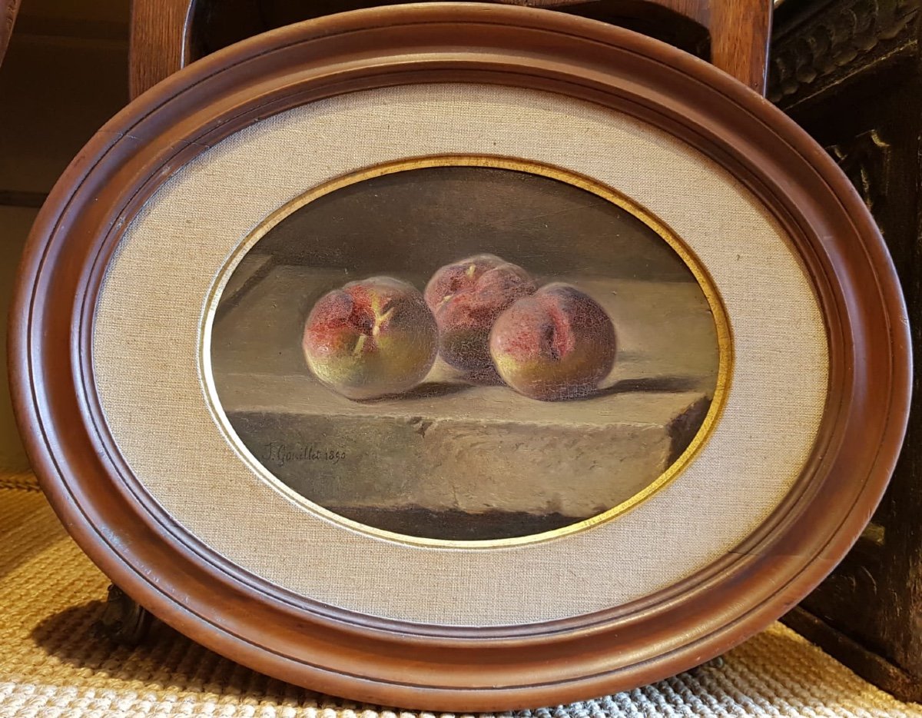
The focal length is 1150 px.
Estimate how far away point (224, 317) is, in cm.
66.1
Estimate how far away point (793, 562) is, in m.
0.660
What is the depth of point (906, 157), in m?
0.721
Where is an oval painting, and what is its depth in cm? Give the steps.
Position in the image: (469, 350)
Endpoints: (210, 342), (727, 361)
Apparent span = √((727 - 210)² + (361 - 342)²) = 517 px
Real span ≈ 30.2 cm
Distance from the camera = focal length × real span / apparent span = 1150 × 30.2 / 517 = 67.2 cm
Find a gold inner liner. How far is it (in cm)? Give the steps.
Position in the image: (475, 162)
Endpoints: (202, 332), (729, 344)
Apparent span = √((729 - 202)² + (344 - 332)²) = 527 px
Real span ≈ 30.8 cm
Distance from the camera = focal length × real span / apparent span = 1150 × 30.8 / 527 = 67.2 cm
